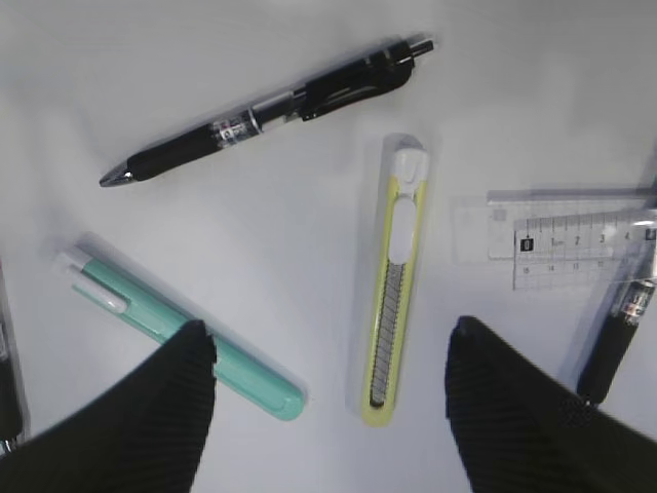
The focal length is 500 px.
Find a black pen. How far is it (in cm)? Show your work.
Location: (269, 109)
Opposite edges: (107, 187), (433, 47)
Size in the image = √((433 - 107)² + (187 - 47)²) = 355 px
True size ≈ 14.7 cm
Distance from the camera = focal length × true size / size in the image = 500 × 14.7 / 355 = 20.7 cm
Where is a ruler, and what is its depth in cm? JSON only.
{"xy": [558, 238], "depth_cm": 19.7}
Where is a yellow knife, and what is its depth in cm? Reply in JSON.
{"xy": [394, 280], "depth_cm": 21.7}
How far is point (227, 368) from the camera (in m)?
0.230
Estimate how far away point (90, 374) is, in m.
0.246
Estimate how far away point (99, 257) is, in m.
0.231
